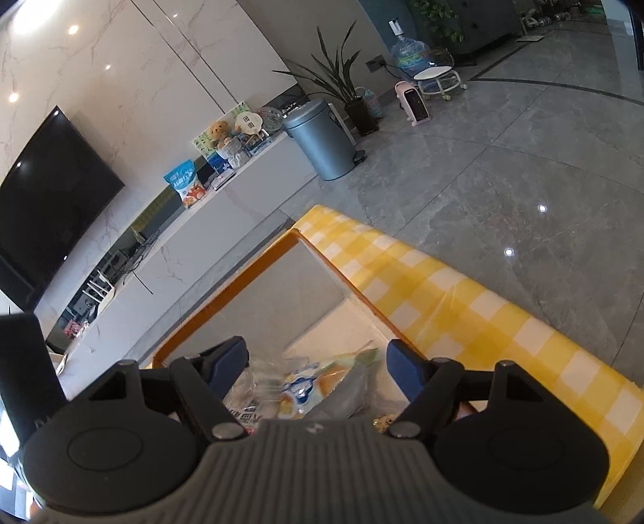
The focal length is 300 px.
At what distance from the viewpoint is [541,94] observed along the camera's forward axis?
1.051 m

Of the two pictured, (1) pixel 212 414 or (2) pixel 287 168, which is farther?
(2) pixel 287 168

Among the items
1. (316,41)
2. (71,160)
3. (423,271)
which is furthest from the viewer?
(316,41)

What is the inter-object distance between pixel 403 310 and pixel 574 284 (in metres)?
0.595

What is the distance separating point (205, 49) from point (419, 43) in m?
1.370

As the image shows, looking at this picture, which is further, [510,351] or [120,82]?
[120,82]

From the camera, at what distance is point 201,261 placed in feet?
5.240

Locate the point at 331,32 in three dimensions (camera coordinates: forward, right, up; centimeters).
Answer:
(153.2, 9.5, 157.6)

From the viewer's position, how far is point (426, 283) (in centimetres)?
30.9

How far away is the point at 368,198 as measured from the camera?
4.082 feet

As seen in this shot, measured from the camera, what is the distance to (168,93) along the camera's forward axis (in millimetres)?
1342

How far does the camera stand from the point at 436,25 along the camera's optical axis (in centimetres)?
156.4

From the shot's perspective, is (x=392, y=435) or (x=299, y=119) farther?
(x=299, y=119)

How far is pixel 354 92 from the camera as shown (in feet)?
5.248

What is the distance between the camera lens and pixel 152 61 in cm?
120.5

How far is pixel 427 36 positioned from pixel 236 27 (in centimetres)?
141.2

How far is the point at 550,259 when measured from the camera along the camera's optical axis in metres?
0.625

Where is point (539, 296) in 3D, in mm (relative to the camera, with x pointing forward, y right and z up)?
(594, 543, -60)

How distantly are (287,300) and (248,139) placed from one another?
4.951ft

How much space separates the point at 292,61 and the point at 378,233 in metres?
1.712

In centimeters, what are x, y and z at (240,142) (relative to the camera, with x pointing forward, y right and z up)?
(154.3, -43.1, 72.5)

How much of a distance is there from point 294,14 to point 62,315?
8.366ft

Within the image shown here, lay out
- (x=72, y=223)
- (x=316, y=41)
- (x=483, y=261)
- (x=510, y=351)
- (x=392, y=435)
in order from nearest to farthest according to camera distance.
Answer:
(x=392, y=435) → (x=510, y=351) → (x=483, y=261) → (x=72, y=223) → (x=316, y=41)
